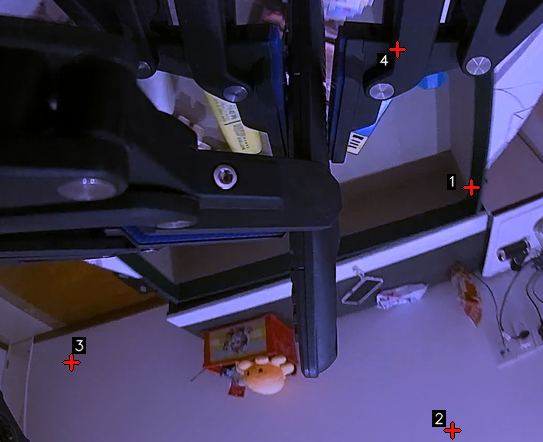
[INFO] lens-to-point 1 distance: 20.8 cm
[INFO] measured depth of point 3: 187.2 cm
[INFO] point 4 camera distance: 6.0 cm
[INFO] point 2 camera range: 75.8 cm
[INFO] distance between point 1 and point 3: 259.0 cm
